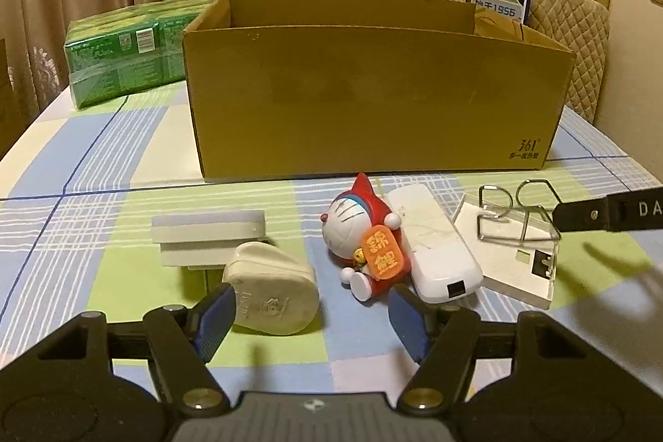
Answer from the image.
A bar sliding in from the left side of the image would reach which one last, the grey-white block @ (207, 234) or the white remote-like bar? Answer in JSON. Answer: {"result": "the white remote-like bar"}
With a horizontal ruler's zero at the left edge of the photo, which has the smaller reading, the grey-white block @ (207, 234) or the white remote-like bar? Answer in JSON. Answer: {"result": "the grey-white block"}
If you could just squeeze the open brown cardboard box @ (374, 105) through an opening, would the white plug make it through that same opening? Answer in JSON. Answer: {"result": "yes"}
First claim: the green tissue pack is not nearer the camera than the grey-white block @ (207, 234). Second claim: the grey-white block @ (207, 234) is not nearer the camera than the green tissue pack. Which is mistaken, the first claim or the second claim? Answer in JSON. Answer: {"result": "the second claim"}
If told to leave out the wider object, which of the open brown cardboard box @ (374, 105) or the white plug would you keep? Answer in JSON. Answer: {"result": "the white plug"}
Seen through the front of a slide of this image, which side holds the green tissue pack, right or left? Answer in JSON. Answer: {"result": "left"}
